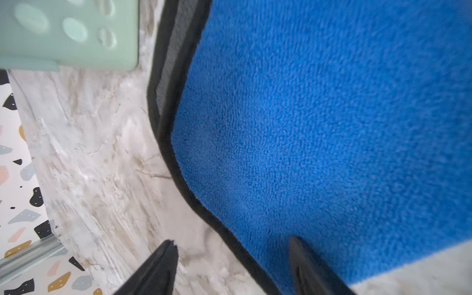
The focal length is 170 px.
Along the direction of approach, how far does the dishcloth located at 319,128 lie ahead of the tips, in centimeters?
Estimated 1.0 centimeters.
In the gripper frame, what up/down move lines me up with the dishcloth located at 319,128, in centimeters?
For the arm to point straight at the dishcloth located at 319,128, its up/down shift in the end effector's frame is 6.2 centimeters up.
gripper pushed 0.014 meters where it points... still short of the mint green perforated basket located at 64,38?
yes
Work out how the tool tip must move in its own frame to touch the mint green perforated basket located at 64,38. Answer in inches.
Move the gripper 3.1 inches to the left, 3.8 inches up and 1.1 inches forward.
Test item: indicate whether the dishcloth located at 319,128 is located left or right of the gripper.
The dishcloth located at 319,128? right.
